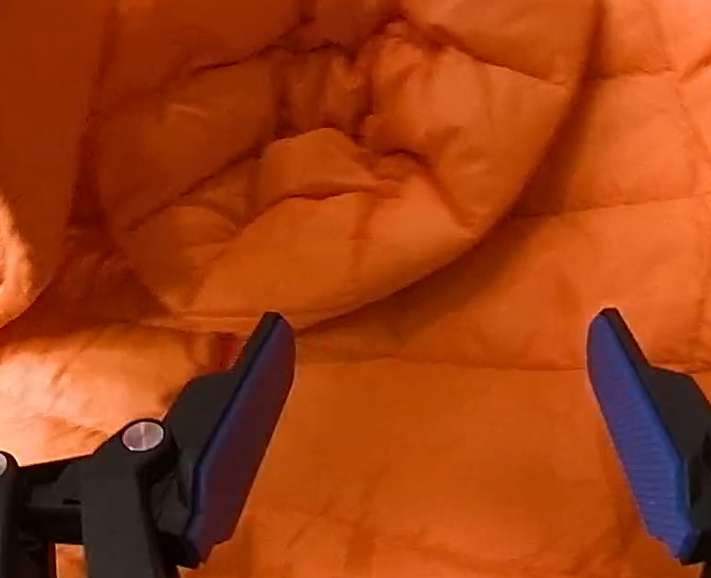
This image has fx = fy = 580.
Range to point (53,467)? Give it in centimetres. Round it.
Around 8 cm.
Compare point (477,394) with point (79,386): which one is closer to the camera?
Point (477,394).
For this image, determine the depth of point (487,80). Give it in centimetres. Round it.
Around 18 cm.
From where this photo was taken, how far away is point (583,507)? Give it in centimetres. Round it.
Around 12 cm.
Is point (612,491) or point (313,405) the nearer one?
Point (612,491).
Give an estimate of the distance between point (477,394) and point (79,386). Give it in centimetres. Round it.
Around 17 cm.
